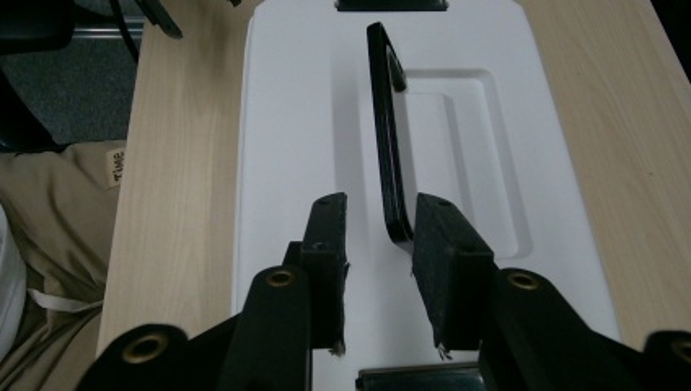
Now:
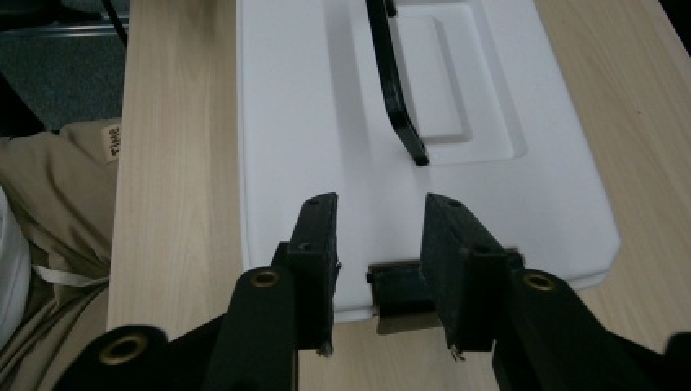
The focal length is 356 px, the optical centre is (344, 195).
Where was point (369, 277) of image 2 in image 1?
[357, 383]
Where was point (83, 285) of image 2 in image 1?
[77, 310]
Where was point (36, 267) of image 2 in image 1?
[31, 292]
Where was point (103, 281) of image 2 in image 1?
[97, 305]
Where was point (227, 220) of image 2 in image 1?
[223, 265]
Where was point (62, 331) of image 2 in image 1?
[52, 358]
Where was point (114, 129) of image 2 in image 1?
[119, 154]
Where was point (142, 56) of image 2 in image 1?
[150, 87]
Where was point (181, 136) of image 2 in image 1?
[183, 173]
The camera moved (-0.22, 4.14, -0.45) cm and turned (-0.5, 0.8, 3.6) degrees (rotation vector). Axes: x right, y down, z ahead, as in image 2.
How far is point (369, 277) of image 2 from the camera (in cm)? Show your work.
Same point in image 1: (357, 383)
Lens distortion: small
Without the rotation = (357, 383) rotated by (0.5, -0.8, -3.6) degrees = (364, 378)
Shift in y = 378 - 277 = 101 px
Pixels from centre = 378 - 195 = 183 px
Depth = (focal length * move down - pixels from centre * move ahead) / shift = (356 * 4.14 - 183 * (-0.45)) / 101 = (1473.84 - (-82.35)) / 101 = 1556.19 / 101 = 15.4 cm
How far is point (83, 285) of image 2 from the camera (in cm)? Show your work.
Same point in image 1: (77, 310)
Lens distortion: small
Without the rotation = (77, 310) rotated by (0.5, -0.8, -3.6) degrees = (78, 325)
Shift in y = 325 - 285 = 40 px
Pixels from centre = 325 - 195 = 130 px
Depth = (focal length * move down - pixels from centre * move ahead) / shift = (356 * 4.14 - 130 * (-0.45)) / 40 = (1473.84 - (-58.5)) / 40 = 1532.34 / 40 = 38.3 cm
